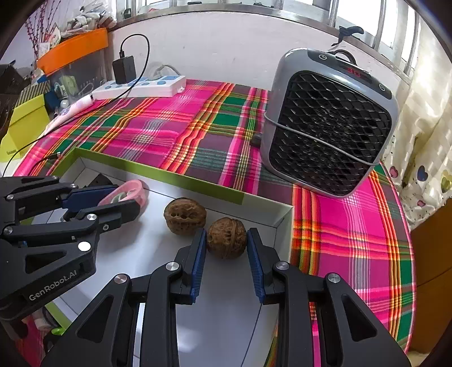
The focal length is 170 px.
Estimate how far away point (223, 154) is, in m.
0.193
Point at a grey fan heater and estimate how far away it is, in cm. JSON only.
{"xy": [332, 117], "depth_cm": 10.4}
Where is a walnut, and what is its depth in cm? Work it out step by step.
Position in the image: (184, 216)
Endpoints: (163, 216), (206, 216)
Span in pixels = 206 - 163 = 43 px
True span ~ 3.1 cm
Distance from the camera = focal length * true span / span in pixels = 170 * 3.1 / 43 = 12.3 cm
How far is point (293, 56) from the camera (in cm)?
9.5
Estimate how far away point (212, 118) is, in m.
0.244
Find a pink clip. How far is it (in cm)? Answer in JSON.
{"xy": [130, 190], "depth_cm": 13.5}
